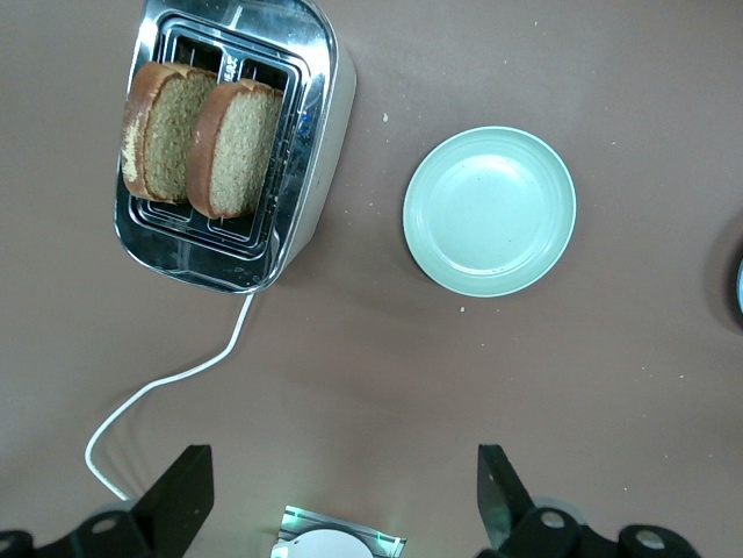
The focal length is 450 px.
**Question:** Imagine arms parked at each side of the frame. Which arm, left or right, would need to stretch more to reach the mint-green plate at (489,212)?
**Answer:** Left

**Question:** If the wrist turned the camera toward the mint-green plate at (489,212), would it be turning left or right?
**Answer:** Right

